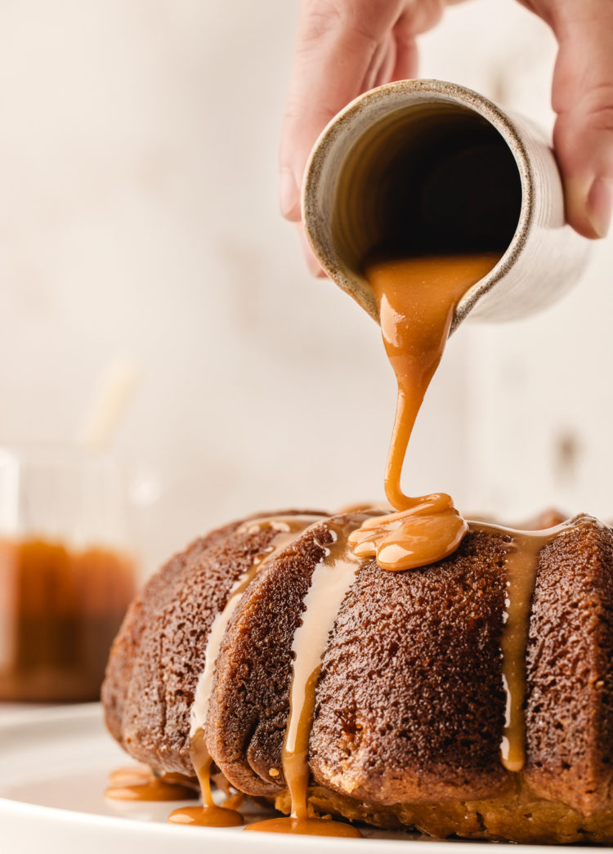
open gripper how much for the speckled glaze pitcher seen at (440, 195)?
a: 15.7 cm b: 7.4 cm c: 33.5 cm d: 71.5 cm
b: 7.4 cm
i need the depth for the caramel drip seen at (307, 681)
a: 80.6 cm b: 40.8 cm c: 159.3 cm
b: 40.8 cm
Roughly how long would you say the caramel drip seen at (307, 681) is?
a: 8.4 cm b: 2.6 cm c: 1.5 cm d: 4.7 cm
a: 8.4 cm
